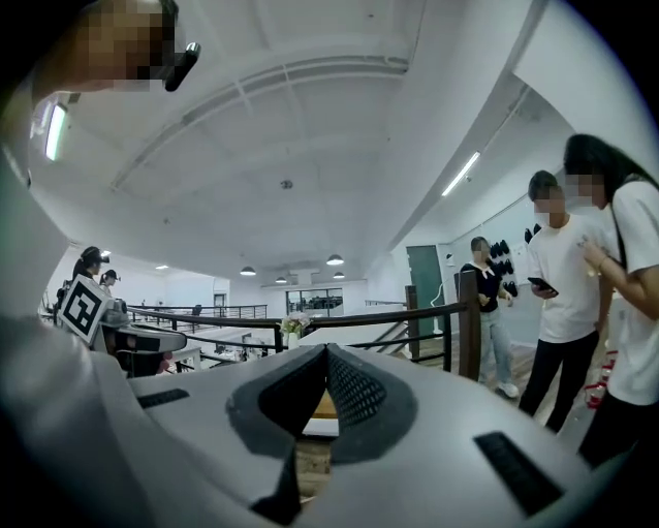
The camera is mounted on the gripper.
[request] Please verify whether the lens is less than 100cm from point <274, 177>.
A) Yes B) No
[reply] B) No
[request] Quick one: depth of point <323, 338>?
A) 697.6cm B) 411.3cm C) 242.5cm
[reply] C) 242.5cm
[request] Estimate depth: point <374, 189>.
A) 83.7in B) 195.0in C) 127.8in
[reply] C) 127.8in
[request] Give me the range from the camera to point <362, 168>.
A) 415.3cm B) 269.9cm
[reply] B) 269.9cm
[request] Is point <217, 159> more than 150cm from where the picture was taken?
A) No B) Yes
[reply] B) Yes
